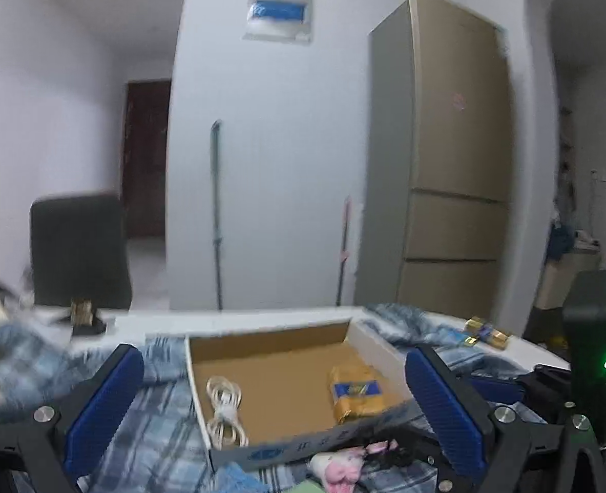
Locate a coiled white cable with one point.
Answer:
(224, 408)

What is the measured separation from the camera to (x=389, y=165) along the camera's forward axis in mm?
1249

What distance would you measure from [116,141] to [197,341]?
3.997 m

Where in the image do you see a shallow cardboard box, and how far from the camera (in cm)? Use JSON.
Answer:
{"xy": [276, 450], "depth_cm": 22.4}

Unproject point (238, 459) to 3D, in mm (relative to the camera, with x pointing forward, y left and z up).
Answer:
(214, 50, -177)

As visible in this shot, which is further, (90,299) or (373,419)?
(90,299)

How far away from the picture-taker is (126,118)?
11.283 feet

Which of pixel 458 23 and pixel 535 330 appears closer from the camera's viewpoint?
pixel 458 23

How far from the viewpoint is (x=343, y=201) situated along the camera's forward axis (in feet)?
5.045

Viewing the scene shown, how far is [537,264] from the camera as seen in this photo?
137.6cm

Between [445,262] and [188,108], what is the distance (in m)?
1.295

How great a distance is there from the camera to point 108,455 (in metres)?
0.199

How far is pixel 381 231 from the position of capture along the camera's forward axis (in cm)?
133.2

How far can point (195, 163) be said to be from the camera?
1356mm

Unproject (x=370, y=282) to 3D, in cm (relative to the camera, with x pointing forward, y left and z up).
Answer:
(143.7, -31.6, -16.7)

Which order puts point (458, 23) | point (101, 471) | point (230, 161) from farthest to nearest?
point (230, 161), point (458, 23), point (101, 471)

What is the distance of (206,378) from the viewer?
0.343 metres

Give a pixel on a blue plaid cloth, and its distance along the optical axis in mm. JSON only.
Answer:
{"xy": [151, 427], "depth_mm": 248}

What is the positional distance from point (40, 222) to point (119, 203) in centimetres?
30.0

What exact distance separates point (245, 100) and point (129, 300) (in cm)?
103.6
